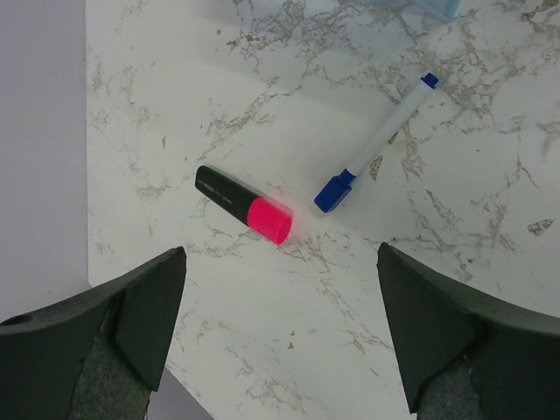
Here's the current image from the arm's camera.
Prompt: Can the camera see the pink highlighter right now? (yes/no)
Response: yes

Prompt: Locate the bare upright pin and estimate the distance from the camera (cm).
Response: not in the image

